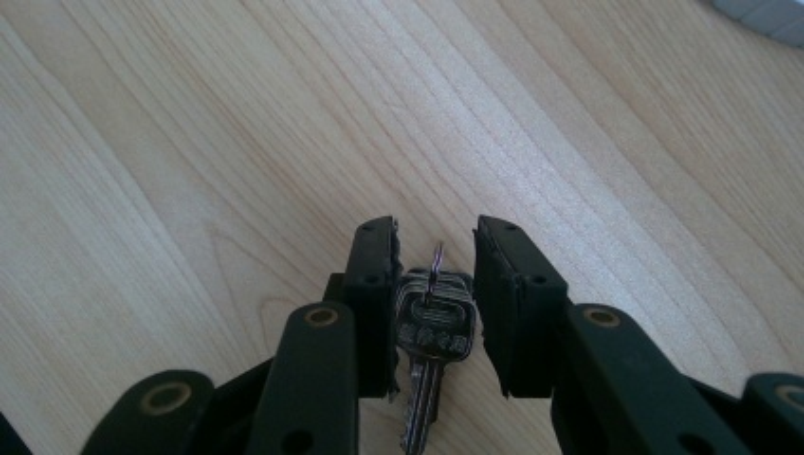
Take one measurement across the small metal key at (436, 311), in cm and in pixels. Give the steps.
Actual span ≈ 5.4 cm
Opposite edges: (436, 247), (436, 418)
Apparent span = 418 - 247 = 171 px
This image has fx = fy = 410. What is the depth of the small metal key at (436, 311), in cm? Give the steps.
Depth = focal length * actual span / apparent span = 410 * 5.4 / 171 = 12.9 cm
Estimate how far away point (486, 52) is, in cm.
13.4
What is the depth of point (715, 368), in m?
0.131
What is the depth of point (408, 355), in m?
0.129
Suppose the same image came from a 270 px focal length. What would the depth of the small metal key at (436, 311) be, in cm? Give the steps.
Depth = focal length * actual span / apparent span = 270 * 5.4 / 171 = 8.5 cm
